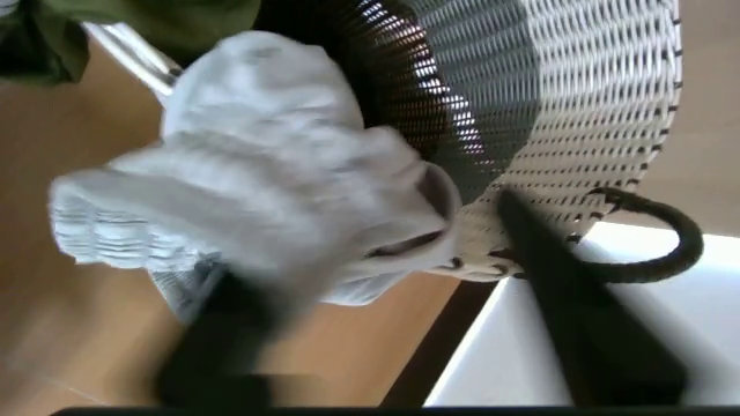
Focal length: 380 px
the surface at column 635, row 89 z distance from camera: 43.1 cm
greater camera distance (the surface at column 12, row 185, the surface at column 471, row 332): The surface at column 471, row 332
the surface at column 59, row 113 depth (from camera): 47.5 cm
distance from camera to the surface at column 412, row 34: 58.6 cm
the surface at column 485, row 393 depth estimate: 70.6 cm
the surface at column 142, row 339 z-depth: 55.0 cm
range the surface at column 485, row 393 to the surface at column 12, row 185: 80.7 cm
